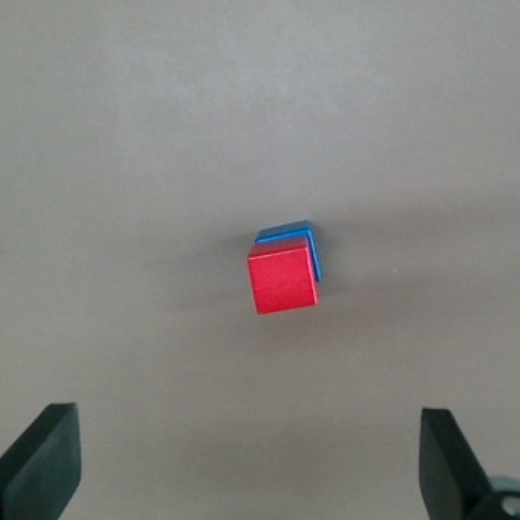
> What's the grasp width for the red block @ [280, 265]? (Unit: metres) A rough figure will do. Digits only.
0.05
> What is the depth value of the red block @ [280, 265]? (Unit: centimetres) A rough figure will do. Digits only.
46
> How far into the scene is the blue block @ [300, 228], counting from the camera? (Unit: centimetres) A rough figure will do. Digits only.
51
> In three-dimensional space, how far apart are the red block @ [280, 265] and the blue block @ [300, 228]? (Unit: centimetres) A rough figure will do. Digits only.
6
